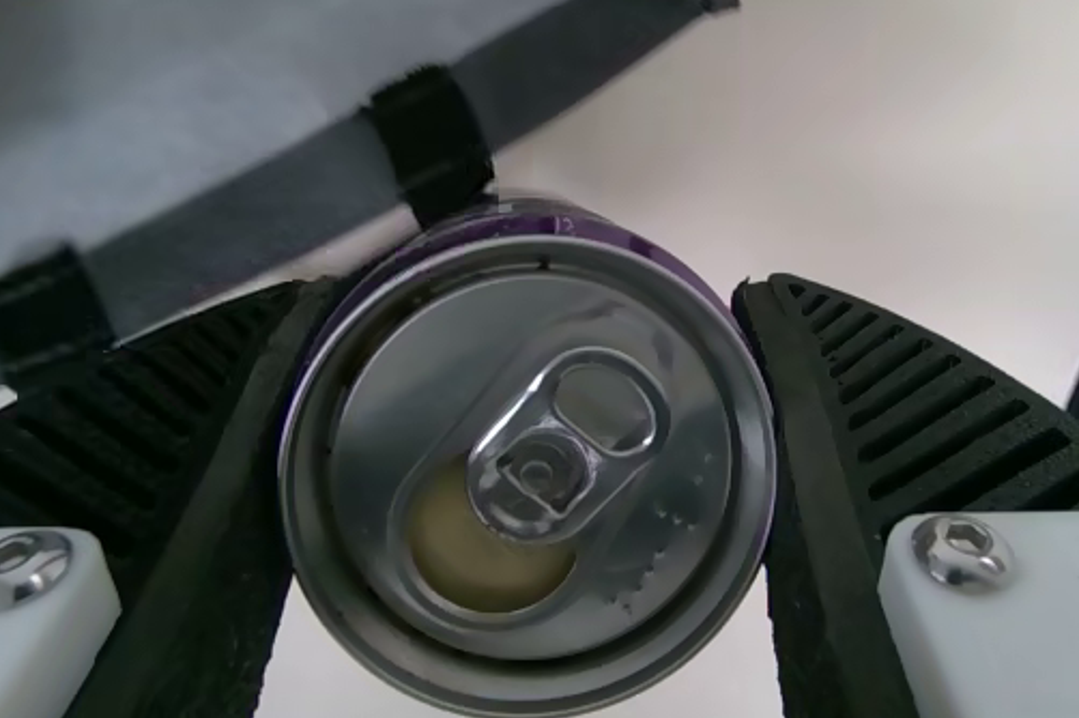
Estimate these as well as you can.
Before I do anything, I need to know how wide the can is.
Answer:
55 mm
